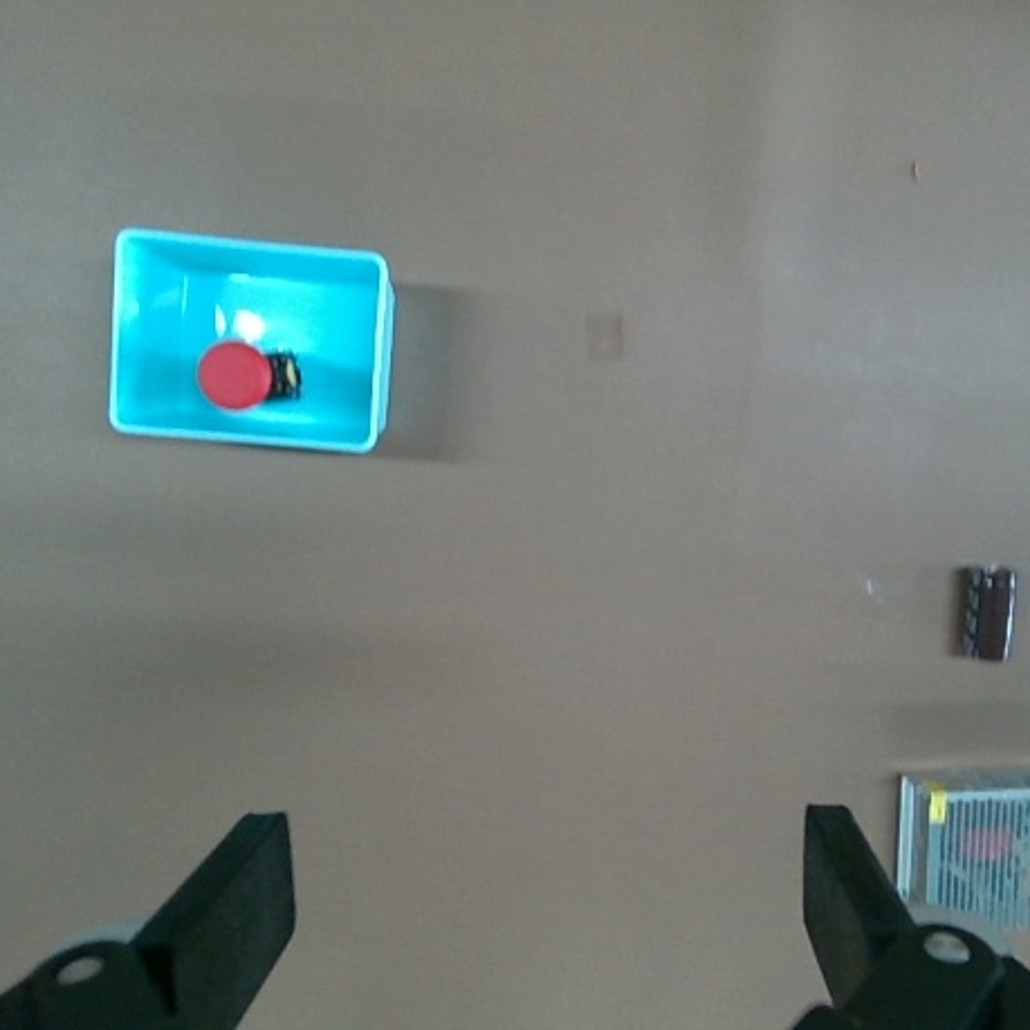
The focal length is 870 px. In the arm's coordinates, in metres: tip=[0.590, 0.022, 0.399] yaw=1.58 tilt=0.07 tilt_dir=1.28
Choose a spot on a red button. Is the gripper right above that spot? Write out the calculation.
Red button: pixel (234, 373)
Spot straight below the gripper: (550, 529)
Offset right in the picture: about -0.169 m
Offset up in the picture: about 0.102 m
Picture right, in the arm's axes = (cos(yaw), sin(yaw)) = (cos(1.58), sin(1.58)) = (-0.009, 1.000)
Picture up, in the arm's axes = (-sin(yaw), cos(yaw)) = (-1.000, -0.009)
Move = offset right * picture right + offset up * picture up = -0.169 * (-0.009, 1.000) + 0.102 * (-1.000, -0.009) = (-0.100, -0.170) m
Goal = tip + move = (0.590, 0.022) + (-0.100, -0.170) = (0.490, -0.148) m
Distance to move = sqrt((-0.100)^2 + (-0.170)^2) = 0.197 m
Lined up (within 0.02 m)? 0.197 >= 0.02, so no
